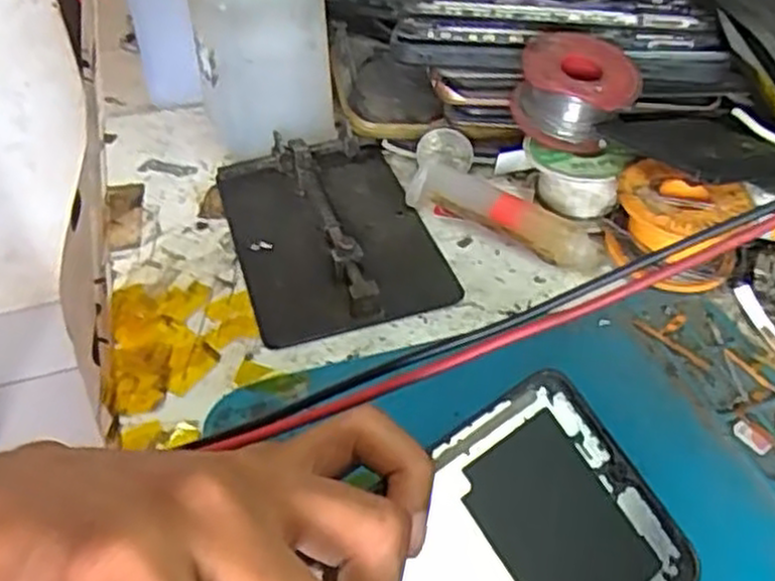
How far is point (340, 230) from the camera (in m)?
0.324
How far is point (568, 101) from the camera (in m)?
0.334
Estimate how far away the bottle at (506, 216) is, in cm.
33.2
